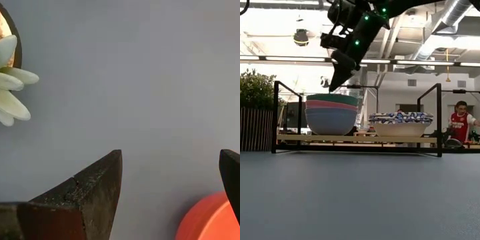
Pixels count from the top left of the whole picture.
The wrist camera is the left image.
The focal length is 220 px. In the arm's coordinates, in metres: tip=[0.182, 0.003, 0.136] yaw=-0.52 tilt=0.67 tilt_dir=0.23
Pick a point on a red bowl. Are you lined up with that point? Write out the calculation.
Red bowl: pixel (210, 220)
Where the gripper would land if it went straight down: (96, 150)
Error right in the picture ≈ 0.095 m
Error up in the picture ≈ -0.069 m
Picture right, in the arm's axes = (cos(yaw), sin(yaw)) = (cos(-0.52), sin(-0.52)) = (0.868, -0.497)
Picture up, in the arm's axes = (-sin(yaw), cos(yaw)) = (0.497, 0.868)
Move = error right × picture right + error up × picture up = 0.095 × (0.868, -0.497) + (-0.069) × (0.497, 0.868) = (0.048, -0.107) m
Target = tip + move = (0.182, 0.003) + (0.048, -0.107) = (0.230, -0.104) m
Length of the move = √(0.048² + (-0.107)²) = 0.117 m
Lined up (within 0.02 m)? 0.117 ≥ 0.02, so no
